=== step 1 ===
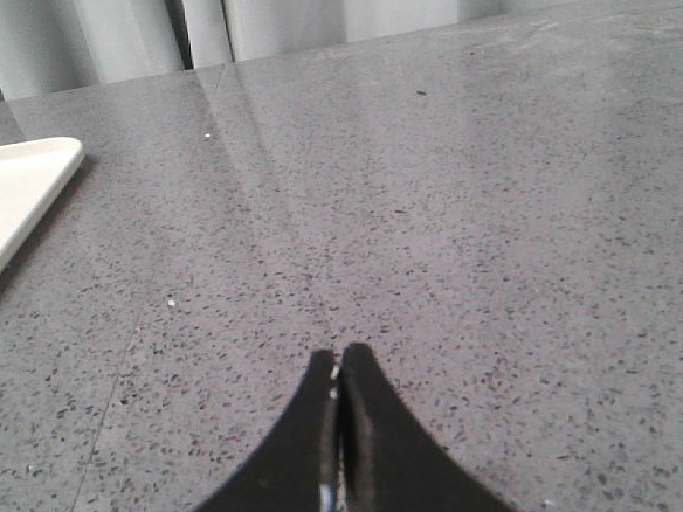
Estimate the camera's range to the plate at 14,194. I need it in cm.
Looks like 37.3 centimetres.
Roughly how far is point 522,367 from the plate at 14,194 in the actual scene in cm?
~33.4 centimetres
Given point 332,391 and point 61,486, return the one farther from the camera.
My answer is point 61,486.
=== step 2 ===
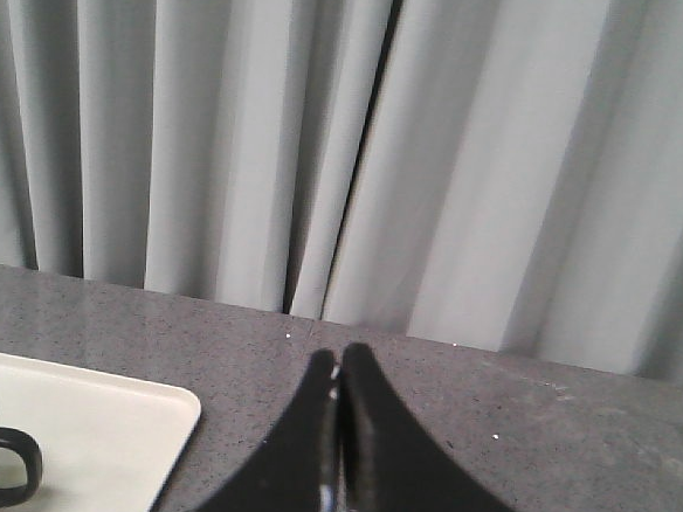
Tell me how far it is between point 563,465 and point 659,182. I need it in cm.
Looks like 33.7 centimetres.
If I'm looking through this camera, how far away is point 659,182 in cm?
It's about 66.7 centimetres away.
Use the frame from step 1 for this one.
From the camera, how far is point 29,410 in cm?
Its depth is about 21.2 centimetres.
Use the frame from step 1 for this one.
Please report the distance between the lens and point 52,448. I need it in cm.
Point 52,448 sits about 19.6 centimetres away.
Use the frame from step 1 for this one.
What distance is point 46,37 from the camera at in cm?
Somewhere near 58.5 centimetres.
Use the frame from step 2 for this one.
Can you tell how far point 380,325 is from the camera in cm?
The depth is 78.0 centimetres.
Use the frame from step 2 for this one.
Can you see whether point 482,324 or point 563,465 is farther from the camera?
point 482,324
